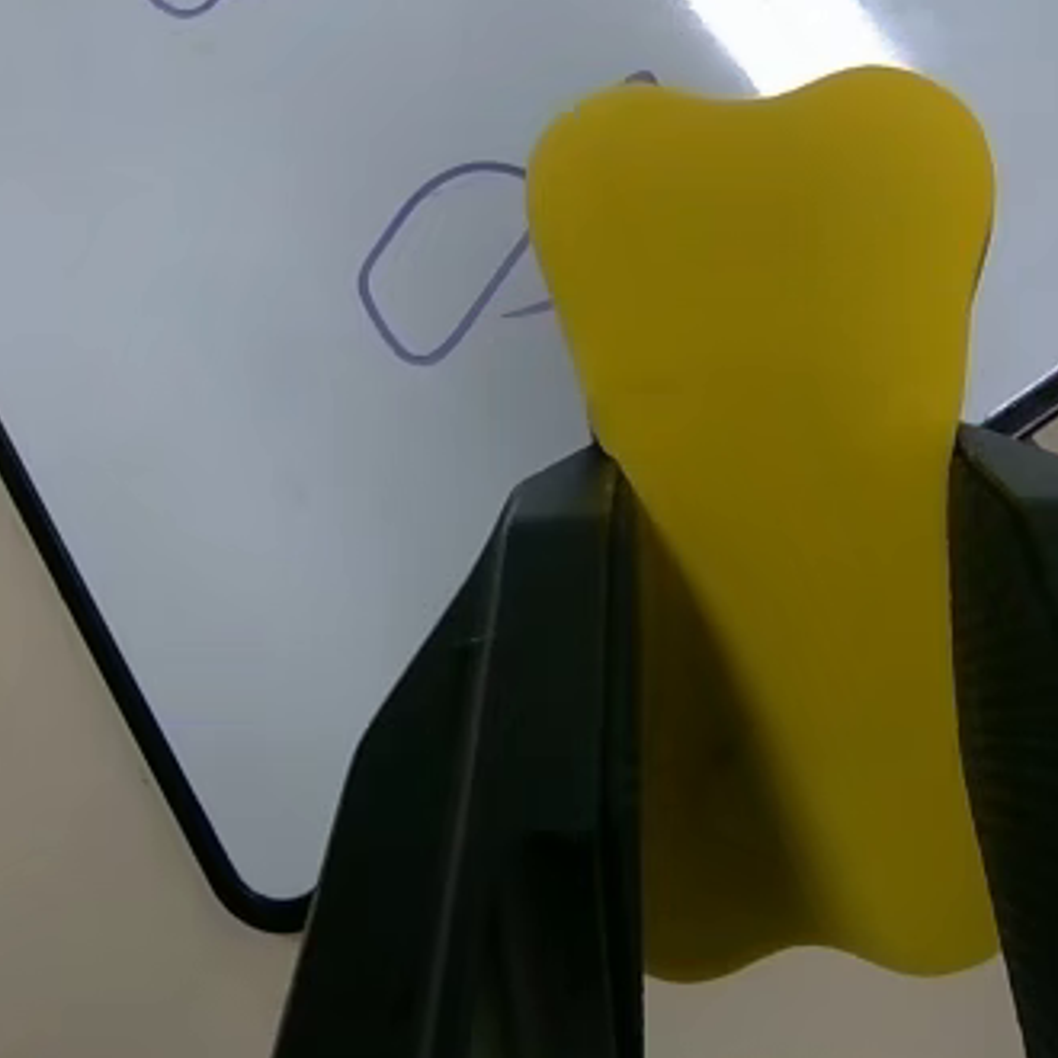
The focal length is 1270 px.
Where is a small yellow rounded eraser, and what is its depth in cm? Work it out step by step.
Location: (774, 623)
Endpoints: (757, 97), (779, 946)
Size in pixels = sqrt((779 - 757)^2 + (946 - 97)^2) = 849 px
Actual size: about 6.4 cm
Depth = focal length * actual size / size in pixels = 1270 * 6.4 / 849 = 9.6 cm
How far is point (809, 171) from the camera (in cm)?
9.3
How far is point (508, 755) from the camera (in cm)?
6.5
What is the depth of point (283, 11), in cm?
20.8
